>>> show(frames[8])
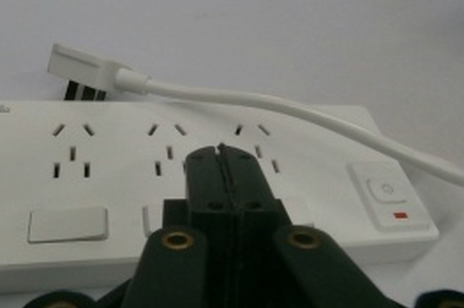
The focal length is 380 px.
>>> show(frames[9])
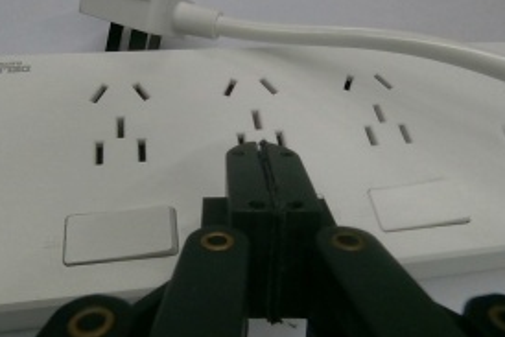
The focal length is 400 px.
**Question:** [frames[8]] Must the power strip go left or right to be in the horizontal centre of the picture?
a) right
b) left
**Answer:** a) right

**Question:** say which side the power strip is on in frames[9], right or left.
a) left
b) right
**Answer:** b) right

